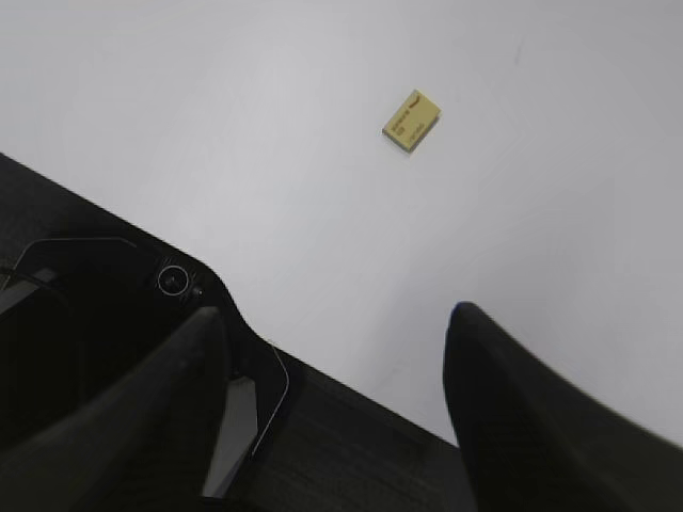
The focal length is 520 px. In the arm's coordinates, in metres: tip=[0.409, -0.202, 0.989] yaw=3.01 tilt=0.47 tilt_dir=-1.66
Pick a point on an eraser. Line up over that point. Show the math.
Eraser: pixel (416, 116)
Going straight down, the gripper lands at: (338, 290)
Error right in the image ≈ 0.048 m
Error up in the image ≈ 0.106 m
Image right, in the arm's axes = (cos(yaw), sin(yaw)) = (cos(3.01), sin(3.01)) = (-0.991, 0.131)
Image up, in the arm's axes = (-sin(yaw), cos(yaw)) = (-0.131, -0.991)
Move = error right × image right + error up × image up = 0.048 × (-0.991, 0.131) + 0.106 × (-0.131, -0.991) = (-0.061, -0.099) m
Target = tip + move = (0.409, -0.202) + (-0.061, -0.099) = (0.348, -0.301) m
Distance to move = √((-0.061)² + (-0.099)²) = 0.116 m
Lined up already (within 0.02 m)? 0.116 ≥ 0.02, so no
